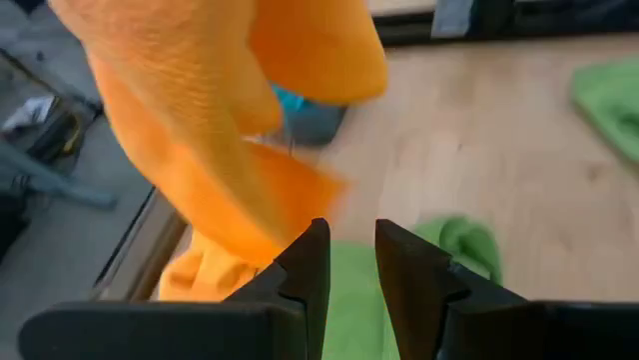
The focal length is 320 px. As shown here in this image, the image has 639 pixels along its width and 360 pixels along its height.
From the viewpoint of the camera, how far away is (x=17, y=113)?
2425mm

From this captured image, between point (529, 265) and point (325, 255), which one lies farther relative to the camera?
point (529, 265)

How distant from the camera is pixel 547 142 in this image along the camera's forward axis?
1.174 feet

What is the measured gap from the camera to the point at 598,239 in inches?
11.53

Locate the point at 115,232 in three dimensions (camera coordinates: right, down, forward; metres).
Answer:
(-1.109, 0.263, 1.719)

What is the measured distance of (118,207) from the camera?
1.82 metres

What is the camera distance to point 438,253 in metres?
0.08

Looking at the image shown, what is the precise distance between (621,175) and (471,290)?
0.37m

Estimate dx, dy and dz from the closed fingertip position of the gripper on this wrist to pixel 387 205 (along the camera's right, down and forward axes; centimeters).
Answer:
(6.5, 0.6, 26.3)

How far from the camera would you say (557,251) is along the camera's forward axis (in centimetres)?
29.7

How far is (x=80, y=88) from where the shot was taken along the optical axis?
257.4 cm

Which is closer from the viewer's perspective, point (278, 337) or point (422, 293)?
point (278, 337)

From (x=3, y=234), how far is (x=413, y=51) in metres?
2.47

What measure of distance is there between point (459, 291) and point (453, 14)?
0.54 m

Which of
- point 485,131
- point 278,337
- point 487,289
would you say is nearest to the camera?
point 278,337

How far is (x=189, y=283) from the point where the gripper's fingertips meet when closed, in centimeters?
22.2

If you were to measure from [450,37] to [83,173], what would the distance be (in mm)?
2375

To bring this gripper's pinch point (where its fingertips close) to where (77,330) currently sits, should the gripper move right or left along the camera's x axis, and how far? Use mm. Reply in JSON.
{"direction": "left", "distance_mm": 37}

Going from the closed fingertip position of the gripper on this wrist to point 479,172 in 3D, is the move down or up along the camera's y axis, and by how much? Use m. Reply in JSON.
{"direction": "up", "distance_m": 0.031}

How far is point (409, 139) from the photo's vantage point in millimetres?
414

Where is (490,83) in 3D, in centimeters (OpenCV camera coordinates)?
(22.3, -13.2, 42.6)

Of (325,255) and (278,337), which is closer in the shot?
(278,337)

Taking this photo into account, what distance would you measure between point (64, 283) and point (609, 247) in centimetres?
211.6

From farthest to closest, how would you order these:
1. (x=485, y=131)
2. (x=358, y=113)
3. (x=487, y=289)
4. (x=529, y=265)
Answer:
(x=358, y=113)
(x=485, y=131)
(x=529, y=265)
(x=487, y=289)

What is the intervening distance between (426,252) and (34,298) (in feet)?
7.30

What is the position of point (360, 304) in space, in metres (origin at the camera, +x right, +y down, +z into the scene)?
(0.033, 0.104, 0.277)

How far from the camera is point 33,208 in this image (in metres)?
2.04
